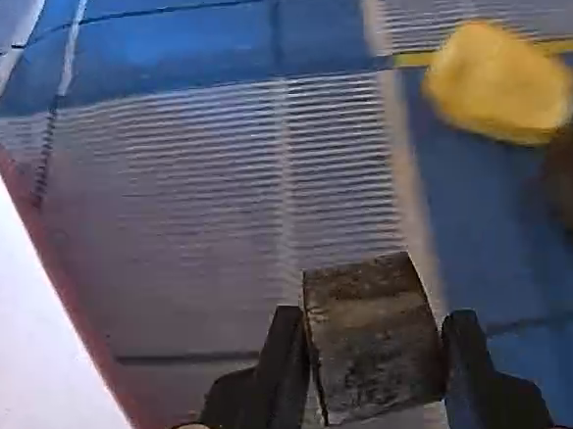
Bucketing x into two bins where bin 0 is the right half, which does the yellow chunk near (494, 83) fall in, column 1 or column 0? column 0
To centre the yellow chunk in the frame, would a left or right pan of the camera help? right
